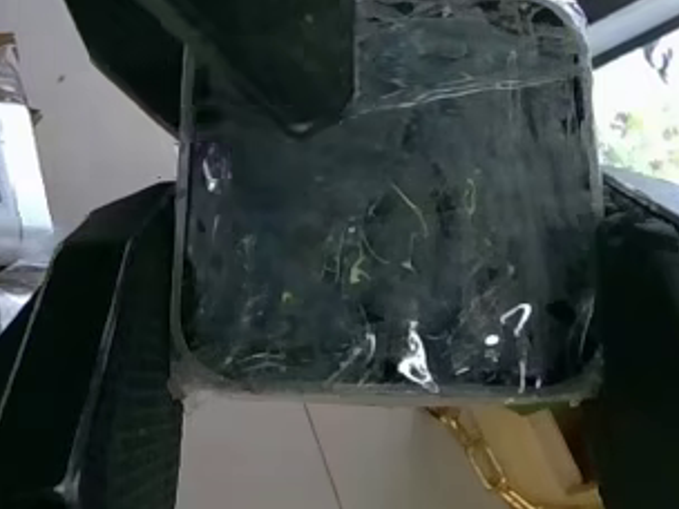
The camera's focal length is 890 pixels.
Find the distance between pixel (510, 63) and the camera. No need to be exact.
0.09m
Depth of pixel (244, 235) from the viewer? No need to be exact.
0.09m
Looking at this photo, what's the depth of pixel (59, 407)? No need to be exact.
0.06m
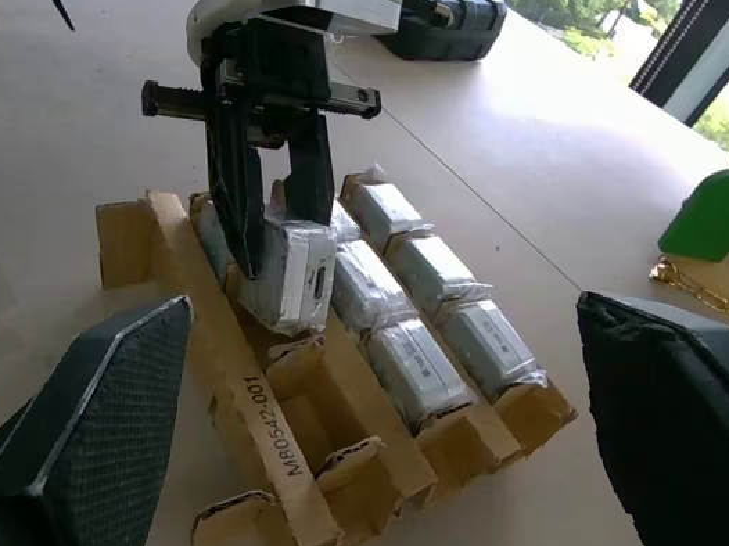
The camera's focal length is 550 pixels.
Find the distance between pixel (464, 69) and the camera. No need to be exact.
0.61m
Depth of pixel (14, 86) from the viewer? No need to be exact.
0.34m
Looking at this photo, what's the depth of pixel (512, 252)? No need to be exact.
0.39m
